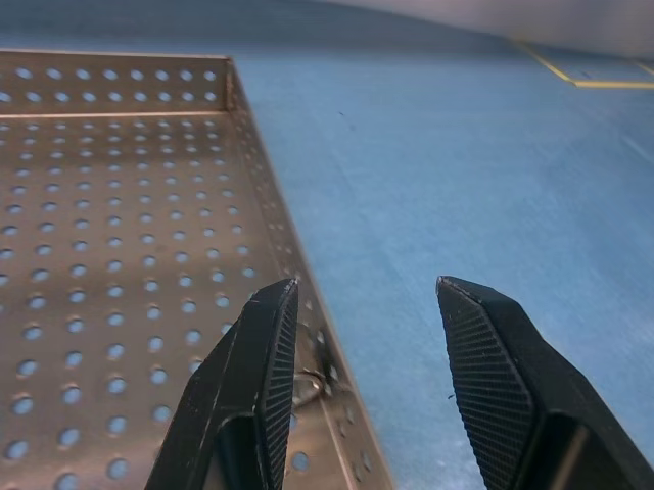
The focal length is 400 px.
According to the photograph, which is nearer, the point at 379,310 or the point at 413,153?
the point at 379,310

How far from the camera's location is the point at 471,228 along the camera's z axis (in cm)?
28.6

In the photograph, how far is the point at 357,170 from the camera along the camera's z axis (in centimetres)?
29.9

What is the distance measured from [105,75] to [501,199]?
29.7 cm

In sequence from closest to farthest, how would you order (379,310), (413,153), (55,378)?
(55,378), (379,310), (413,153)

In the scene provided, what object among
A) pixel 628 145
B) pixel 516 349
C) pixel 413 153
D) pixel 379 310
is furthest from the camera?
pixel 628 145

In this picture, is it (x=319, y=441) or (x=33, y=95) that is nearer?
(x=319, y=441)

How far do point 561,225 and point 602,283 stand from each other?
5.7 centimetres

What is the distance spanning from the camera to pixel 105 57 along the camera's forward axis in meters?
0.246

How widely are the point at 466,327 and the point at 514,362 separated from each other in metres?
0.018

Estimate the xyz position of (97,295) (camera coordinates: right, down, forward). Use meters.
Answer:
(-0.106, 0.024, 0.191)

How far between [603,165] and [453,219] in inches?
8.92

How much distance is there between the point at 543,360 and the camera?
0.212 feet

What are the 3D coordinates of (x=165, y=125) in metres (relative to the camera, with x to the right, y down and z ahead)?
(-0.112, -0.086, 0.287)

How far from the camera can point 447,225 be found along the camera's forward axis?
28.1 cm

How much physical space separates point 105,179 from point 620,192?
0.426 meters

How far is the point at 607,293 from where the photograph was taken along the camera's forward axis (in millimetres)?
270

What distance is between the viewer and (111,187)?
0.238m

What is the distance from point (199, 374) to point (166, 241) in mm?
167

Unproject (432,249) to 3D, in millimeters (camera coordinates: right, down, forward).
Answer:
(71, 3, 260)

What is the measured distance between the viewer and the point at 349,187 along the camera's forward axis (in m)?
0.284

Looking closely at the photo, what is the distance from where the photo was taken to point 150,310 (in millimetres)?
191

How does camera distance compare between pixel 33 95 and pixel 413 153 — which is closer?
pixel 33 95
